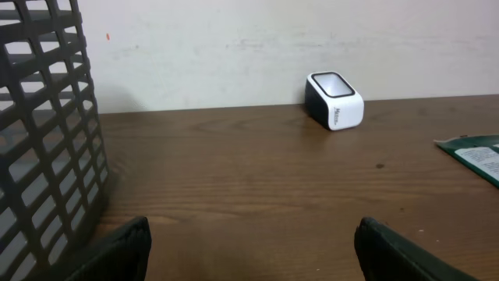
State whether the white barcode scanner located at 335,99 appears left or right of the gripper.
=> Right
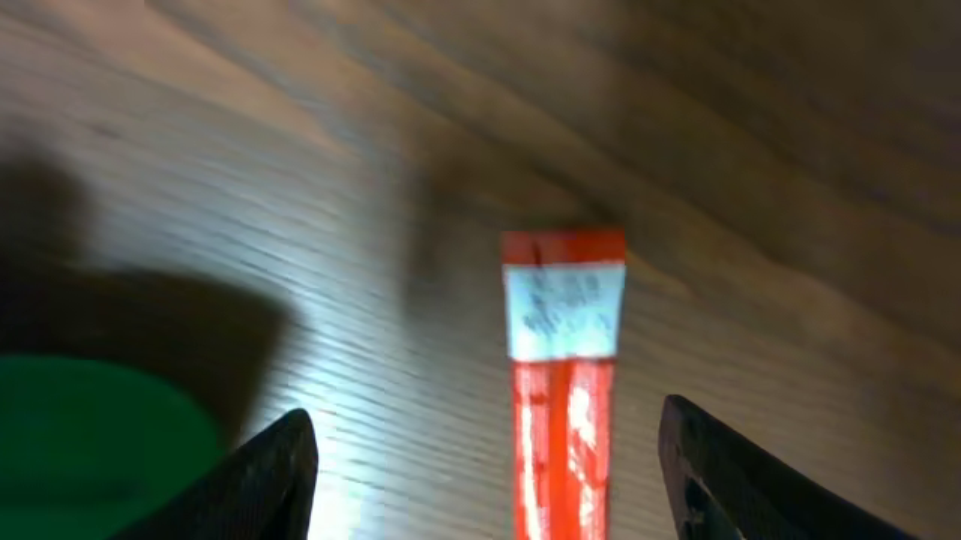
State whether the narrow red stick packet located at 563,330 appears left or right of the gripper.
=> Right
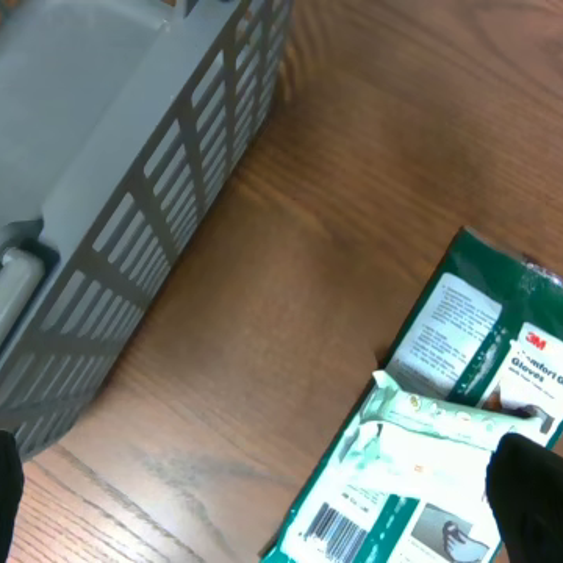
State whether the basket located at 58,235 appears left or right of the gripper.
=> Left
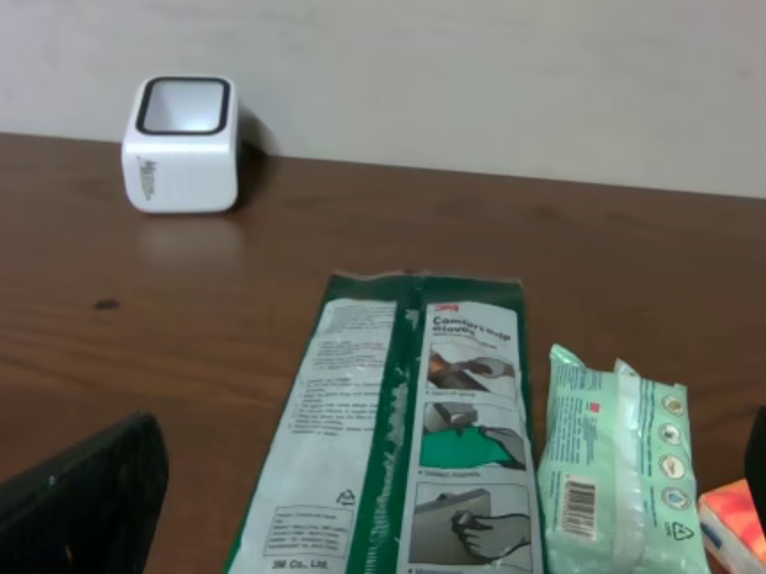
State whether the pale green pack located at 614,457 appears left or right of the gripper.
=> Right
